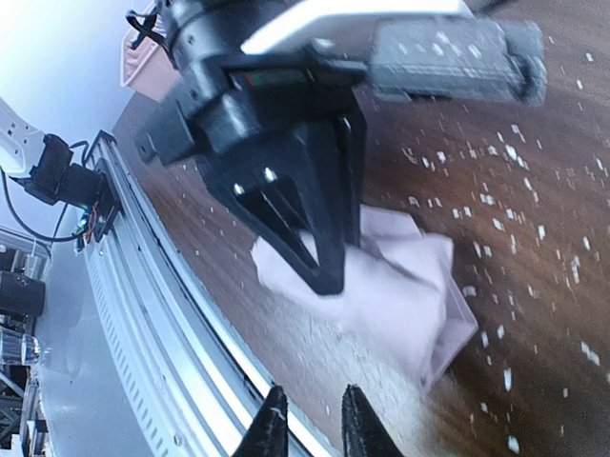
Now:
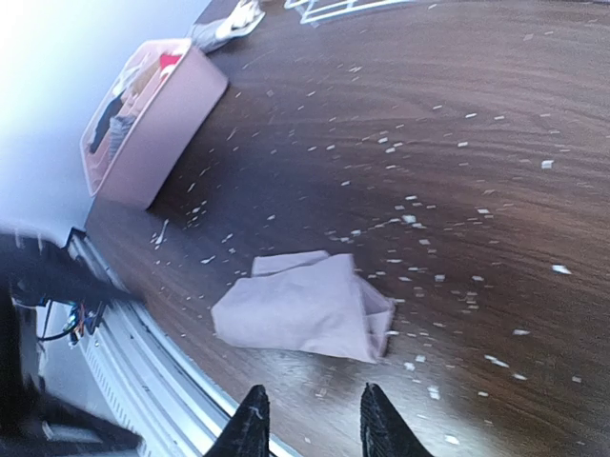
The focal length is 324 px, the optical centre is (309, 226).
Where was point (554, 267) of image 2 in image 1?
out of view
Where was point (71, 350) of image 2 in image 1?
[75, 257]
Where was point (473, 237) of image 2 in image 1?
[585, 195]
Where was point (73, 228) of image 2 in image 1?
[101, 131]
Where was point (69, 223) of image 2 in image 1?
[98, 126]
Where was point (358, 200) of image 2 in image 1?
[450, 122]
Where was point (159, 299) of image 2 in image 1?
[178, 209]
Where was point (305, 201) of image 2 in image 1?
[380, 114]
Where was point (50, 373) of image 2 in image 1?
[52, 280]
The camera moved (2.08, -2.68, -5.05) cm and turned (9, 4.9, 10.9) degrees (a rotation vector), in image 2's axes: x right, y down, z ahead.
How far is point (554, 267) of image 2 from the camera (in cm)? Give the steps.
Match in image 1: out of view, so can't triangulate
Depth by eye ≈ 14.9 cm
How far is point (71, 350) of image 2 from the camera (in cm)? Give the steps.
Match in image 1: (75, 257)
Lens distortion: too large to triangulate
Depth by eye ≈ 44.6 cm
